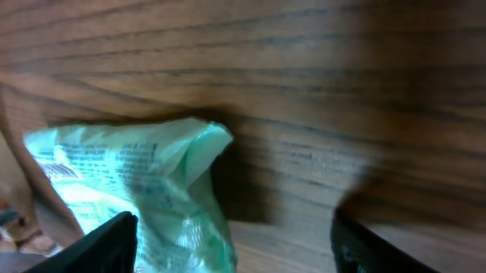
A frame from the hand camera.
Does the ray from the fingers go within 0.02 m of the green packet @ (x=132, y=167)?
No
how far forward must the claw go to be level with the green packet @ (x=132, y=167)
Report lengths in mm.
It's 5 mm.
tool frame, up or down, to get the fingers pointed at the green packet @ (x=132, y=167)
It's up in the gripper's frame.
